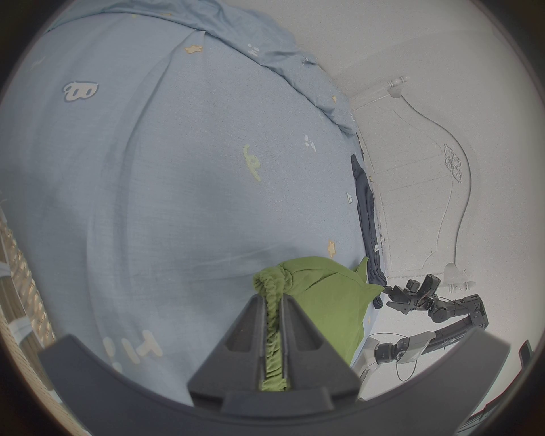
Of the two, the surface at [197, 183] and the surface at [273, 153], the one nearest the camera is the surface at [197, 183].
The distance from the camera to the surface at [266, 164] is 7.9 in.
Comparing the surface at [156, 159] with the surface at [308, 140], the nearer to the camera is the surface at [156, 159].
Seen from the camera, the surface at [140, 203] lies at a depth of 3.7 in.
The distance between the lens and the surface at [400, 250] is 27.5 in.
